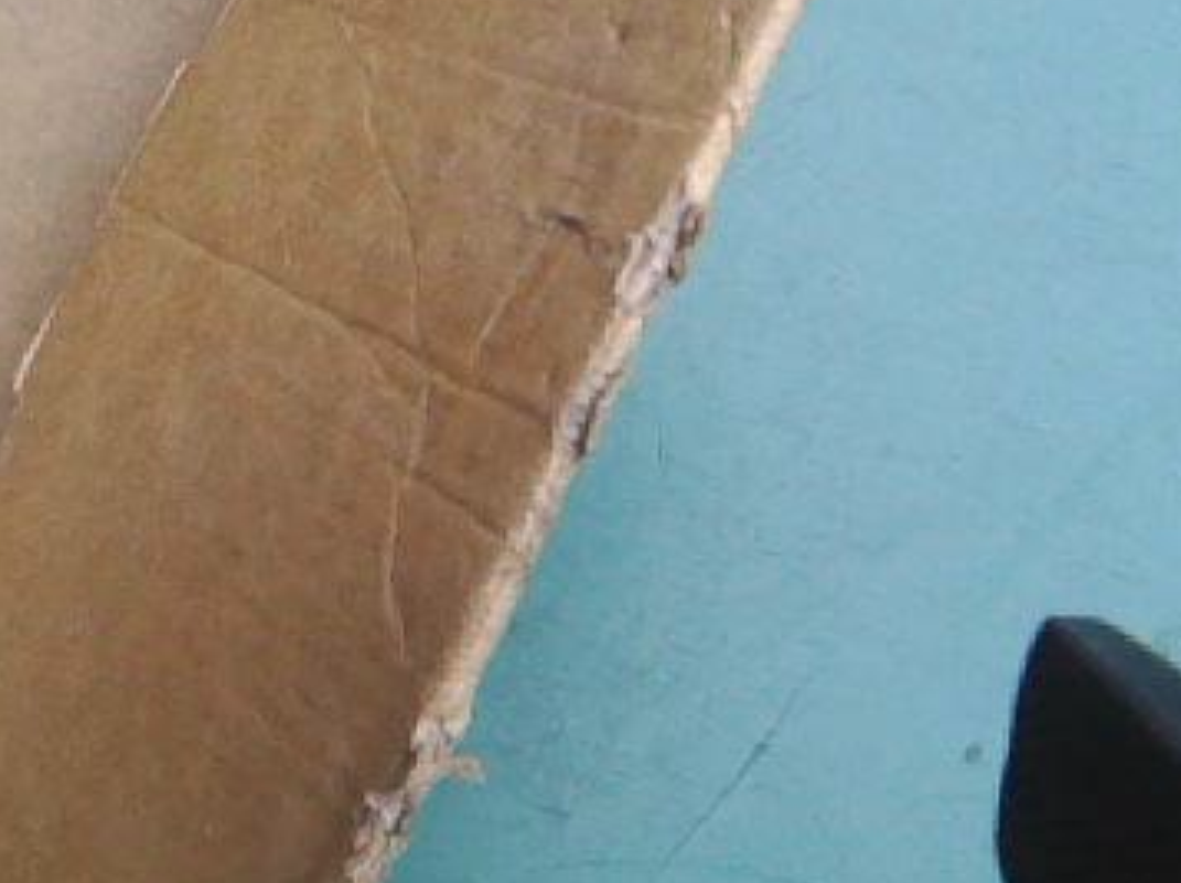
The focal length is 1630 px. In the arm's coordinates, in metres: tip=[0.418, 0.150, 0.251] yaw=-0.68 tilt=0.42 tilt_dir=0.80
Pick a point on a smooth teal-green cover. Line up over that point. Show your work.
Smooth teal-green cover: pixel (1099, 295)
Going straight down, the gripper lands at: (457, 647)
Error right in the image ~ 0.122 m
Error up in the image ~ 0.043 m
Image right, in the arm's axes = (cos(yaw), sin(yaw)) = (cos(-0.68), sin(-0.68)) = (0.778, -0.629)
Image up, in the arm's axes = (-sin(yaw), cos(yaw)) = (0.629, 0.778)
Move = error right * image right + error up * image up = 0.122 * (0.778, -0.629) + 0.043 * (0.629, 0.778) = (0.122, -0.043) m
New position = tip + move = (0.418, 0.150) + (0.122, -0.043) = (0.540, 0.107) m
Length of the move = sqrt(0.122**2 + (-0.043)**2) = 0.129 m
Lined up before moving (within 0.02 m)? 0.129 >= 0.02, so no
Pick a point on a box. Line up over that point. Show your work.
Box: pixel (84, 81)
Going straight down, the gripper lands at: (457, 647)
Error right in the image ~ -0.062 m
Error up in the image ~ 0.076 m
Image right, in the arm's axes = (cos(yaw), sin(yaw)) = (cos(-0.68), sin(-0.68)) = (0.778, -0.629)
Image up, in the arm's axes = (-sin(yaw), cos(yaw)) = (0.629, 0.778)
Move = error right * image right + error up * image up = -0.062 * (0.778, -0.629) + 0.076 * (0.629, 0.778) = (0.000, 0.098) m
New position = tip + move = (0.418, 0.150) + (0.000, 0.098) = (0.418, 0.248) m
Length of the move = sqrt(0.000**2 + 0.098**2) = 0.098 m
Lined up before moving (within 0.02 m)? 0.098 >= 0.02, so no
